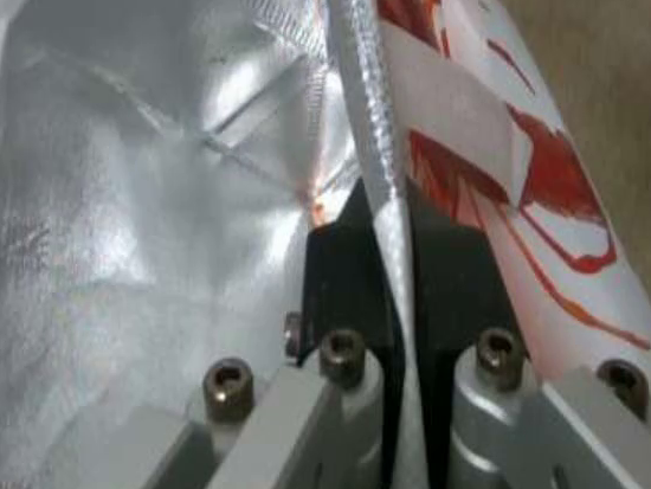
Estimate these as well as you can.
(1) Give the 3D distance separating the spot at pixel (120,87) and the spot at pixel (372,278). Answer in cm. Answer in a sentence.
Solution: It comes to 21.6 centimetres.
(2) Can you tell how far the spot at pixel (633,32) is from the camera in cm? Tell me briefly.
Solution: Somewhere near 82.3 centimetres.
(3) What depth would a depth sensor at the camera report for the spot at pixel (372,278) in cm? Answer in a sentence.
Solution: It's 11.0 centimetres away.
(4) Tell which is farther away: the spot at pixel (327,296) or the spot at pixel (120,87). Answer in a sentence.
Solution: The more distant is the spot at pixel (120,87).
(5) Say which is more distant from the camera: the spot at pixel (362,20) or the spot at pixel (123,20). Tell me briefly.
Solution: The spot at pixel (123,20), I'd say.
